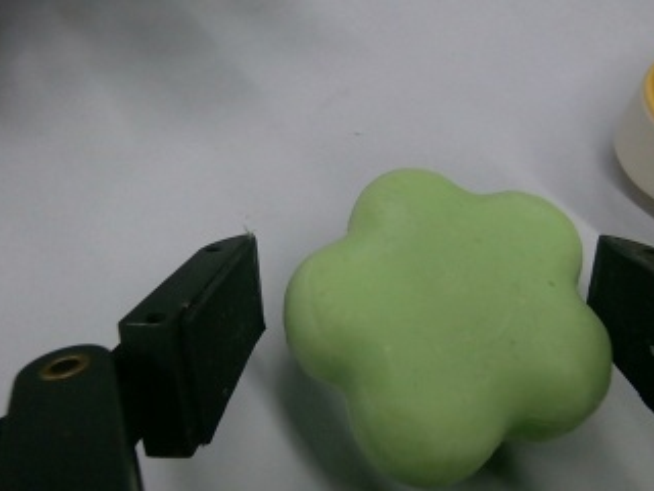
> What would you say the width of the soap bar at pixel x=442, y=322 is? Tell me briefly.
Probably around 0.057 m.
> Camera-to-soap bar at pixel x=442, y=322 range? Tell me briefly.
I'd estimate 0.079 m.
